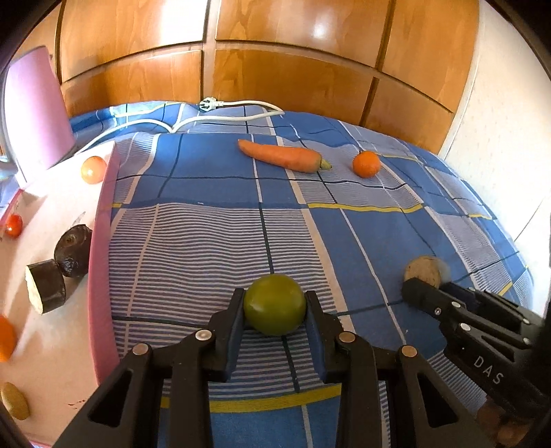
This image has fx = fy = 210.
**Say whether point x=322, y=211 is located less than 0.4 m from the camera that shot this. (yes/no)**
yes

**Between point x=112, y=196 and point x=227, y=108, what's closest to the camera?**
point x=112, y=196

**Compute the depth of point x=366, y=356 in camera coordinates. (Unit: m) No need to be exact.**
0.06 m

